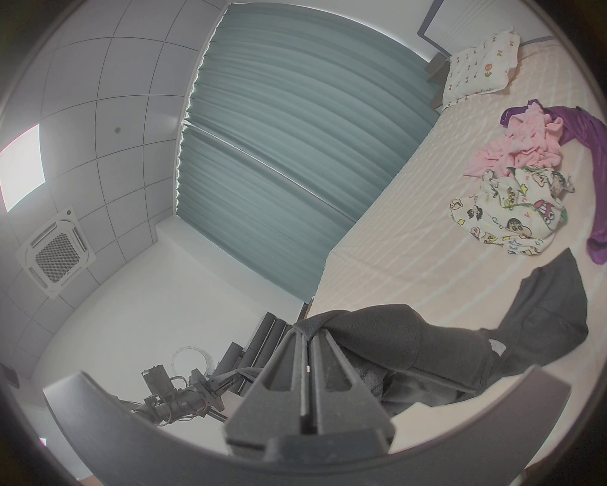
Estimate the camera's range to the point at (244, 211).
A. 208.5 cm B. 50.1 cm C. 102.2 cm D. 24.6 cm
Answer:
A
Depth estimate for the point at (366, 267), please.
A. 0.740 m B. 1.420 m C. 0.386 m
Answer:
A
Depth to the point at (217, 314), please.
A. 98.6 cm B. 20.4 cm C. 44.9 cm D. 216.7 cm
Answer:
D
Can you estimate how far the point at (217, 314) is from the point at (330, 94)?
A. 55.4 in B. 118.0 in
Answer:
B
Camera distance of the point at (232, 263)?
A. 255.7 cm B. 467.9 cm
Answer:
A
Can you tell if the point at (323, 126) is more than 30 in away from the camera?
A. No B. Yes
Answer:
B
